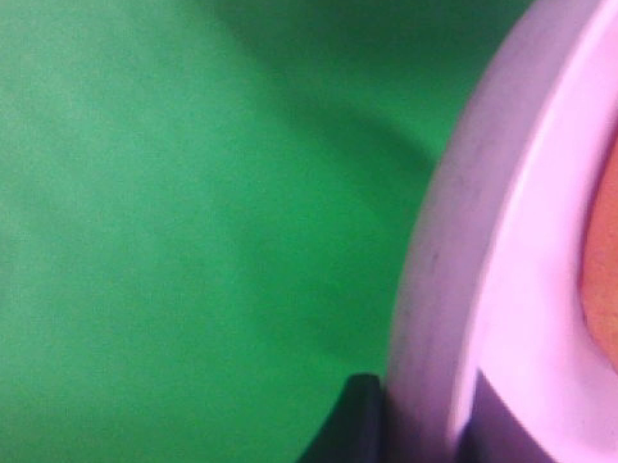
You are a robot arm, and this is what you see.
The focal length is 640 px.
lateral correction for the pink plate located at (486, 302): right
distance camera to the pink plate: 8.6 centimeters
